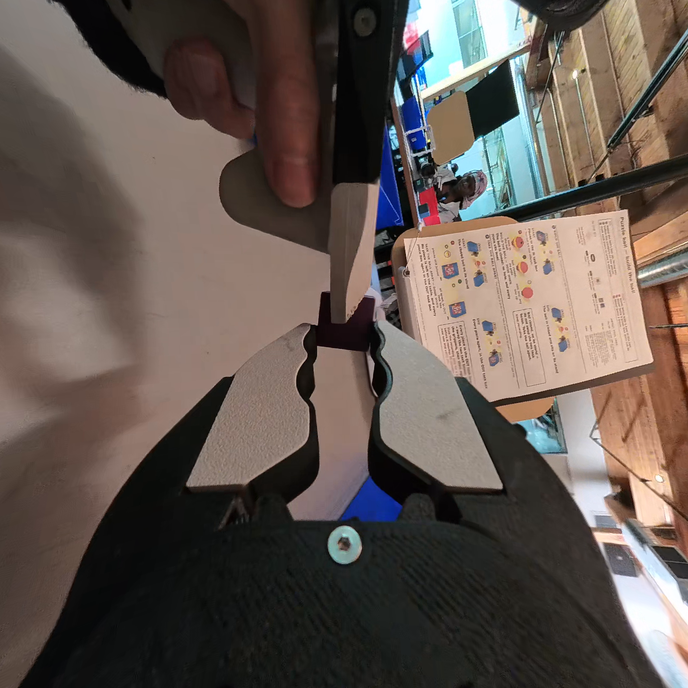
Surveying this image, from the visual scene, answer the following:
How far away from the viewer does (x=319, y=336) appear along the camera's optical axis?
132mm

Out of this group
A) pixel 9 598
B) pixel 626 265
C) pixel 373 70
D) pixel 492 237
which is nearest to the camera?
pixel 373 70

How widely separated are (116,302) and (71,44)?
15.0 cm

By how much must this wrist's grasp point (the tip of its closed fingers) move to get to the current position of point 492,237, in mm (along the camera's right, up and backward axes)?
(245, 167, -331)

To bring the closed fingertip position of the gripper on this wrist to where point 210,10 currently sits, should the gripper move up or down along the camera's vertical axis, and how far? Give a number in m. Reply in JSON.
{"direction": "up", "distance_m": 0.105}

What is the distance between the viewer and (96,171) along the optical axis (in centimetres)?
16.7

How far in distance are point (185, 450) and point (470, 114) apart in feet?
7.24

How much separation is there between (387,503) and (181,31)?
402 millimetres

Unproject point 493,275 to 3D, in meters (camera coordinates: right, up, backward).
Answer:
(0.246, 0.113, -0.475)

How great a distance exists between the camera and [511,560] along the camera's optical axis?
4.8 centimetres

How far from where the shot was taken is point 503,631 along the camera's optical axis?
0.135 ft

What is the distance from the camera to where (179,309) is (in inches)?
7.90

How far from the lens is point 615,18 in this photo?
13.208 ft

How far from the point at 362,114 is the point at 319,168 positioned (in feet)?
0.07

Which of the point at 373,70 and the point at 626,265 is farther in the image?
the point at 626,265

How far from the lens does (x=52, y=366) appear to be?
0.444 feet

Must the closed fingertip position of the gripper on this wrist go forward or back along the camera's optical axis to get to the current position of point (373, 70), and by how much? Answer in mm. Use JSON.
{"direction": "back", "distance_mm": 66}

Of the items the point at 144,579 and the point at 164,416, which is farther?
the point at 164,416

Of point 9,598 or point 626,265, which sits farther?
point 626,265

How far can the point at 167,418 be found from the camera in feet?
0.59

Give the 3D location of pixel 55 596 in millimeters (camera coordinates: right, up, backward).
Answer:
(-123, -108, -123)

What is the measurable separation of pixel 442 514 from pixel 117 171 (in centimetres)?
24.4

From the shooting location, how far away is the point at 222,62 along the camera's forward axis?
4.12 inches

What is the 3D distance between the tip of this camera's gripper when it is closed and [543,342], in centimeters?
47.3

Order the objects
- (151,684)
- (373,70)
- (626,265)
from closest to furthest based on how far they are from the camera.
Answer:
(151,684)
(373,70)
(626,265)

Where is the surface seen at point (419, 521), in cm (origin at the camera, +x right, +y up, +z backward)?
(1.4, -3.3, -5.4)

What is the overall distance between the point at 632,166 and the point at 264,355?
6568 millimetres
